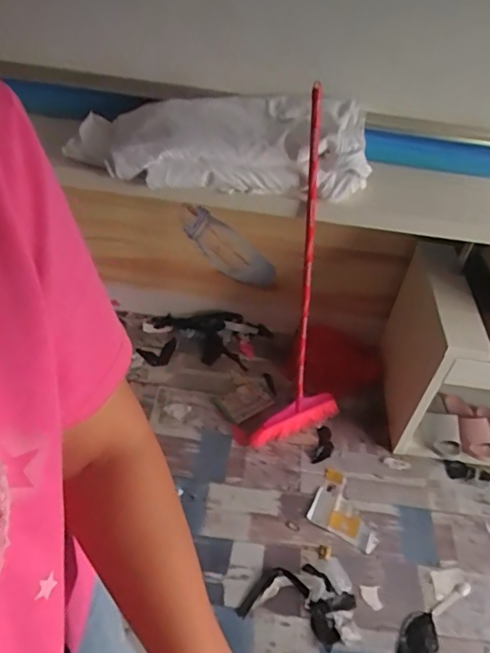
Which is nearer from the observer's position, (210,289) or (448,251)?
(448,251)

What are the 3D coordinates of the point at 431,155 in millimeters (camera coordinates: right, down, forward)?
(537, -491, 1482)

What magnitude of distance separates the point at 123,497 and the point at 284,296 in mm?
1524

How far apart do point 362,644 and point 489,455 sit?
27.59 inches

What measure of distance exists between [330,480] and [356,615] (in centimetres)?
37.6

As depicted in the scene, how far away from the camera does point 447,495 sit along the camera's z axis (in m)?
1.55

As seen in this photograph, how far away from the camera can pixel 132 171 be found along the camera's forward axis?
1.26 meters

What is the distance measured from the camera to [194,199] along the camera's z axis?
128.2cm

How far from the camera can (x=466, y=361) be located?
1.37m

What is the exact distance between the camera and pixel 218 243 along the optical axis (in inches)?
70.75

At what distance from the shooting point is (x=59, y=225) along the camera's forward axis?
276mm

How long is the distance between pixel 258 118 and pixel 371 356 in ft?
3.28

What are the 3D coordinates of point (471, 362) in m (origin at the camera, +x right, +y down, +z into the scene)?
(0.602, 0.096, 1.368)

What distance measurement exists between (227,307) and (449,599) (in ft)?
3.85

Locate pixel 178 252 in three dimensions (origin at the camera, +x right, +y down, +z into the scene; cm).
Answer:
(-24.0, -26.7, 185.1)

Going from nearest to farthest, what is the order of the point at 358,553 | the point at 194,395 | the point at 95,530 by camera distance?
the point at 95,530 → the point at 358,553 → the point at 194,395

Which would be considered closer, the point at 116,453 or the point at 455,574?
the point at 116,453

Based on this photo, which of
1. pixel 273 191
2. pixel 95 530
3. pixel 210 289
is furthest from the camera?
pixel 210 289

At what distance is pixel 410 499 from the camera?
1.55 m

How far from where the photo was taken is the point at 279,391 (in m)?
1.84

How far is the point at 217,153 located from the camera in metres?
1.24

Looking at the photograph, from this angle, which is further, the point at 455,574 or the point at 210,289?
the point at 210,289

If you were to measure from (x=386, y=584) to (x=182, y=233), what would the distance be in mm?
1250
